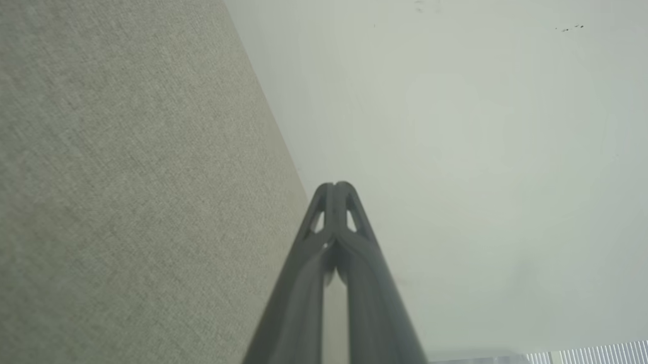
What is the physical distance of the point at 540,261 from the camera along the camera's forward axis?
0.822 metres

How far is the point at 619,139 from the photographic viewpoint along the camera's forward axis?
59.4 cm

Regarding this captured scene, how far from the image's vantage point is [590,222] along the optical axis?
0.726 m

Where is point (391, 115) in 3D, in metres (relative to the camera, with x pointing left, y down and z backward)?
(-0.137, -0.137, -0.622)

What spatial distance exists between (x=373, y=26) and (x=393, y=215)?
44.1 centimetres

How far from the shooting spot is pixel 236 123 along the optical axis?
12.50 inches

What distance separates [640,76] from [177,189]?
78.8 centimetres

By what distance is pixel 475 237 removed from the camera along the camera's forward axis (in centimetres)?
79.4

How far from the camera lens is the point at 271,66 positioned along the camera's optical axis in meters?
0.584

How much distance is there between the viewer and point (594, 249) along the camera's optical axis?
773 millimetres

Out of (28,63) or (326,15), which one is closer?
(28,63)

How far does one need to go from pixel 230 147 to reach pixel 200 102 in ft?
0.161

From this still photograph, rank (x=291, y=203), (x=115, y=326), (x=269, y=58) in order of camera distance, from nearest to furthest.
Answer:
(x=115, y=326) < (x=291, y=203) < (x=269, y=58)

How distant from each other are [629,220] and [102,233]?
1.033 metres

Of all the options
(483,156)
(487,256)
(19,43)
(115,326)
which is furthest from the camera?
(487,256)

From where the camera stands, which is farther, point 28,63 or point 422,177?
point 422,177

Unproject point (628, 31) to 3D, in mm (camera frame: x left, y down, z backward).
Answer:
(-539, -266, -480)

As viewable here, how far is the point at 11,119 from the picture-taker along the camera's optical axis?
133 millimetres

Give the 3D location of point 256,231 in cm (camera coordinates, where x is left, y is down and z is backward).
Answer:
(6.5, 4.8, -31.0)

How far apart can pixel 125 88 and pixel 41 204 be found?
8.5cm

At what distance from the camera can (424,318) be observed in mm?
1014

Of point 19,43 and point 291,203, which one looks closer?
point 19,43

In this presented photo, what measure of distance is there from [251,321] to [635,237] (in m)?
0.982
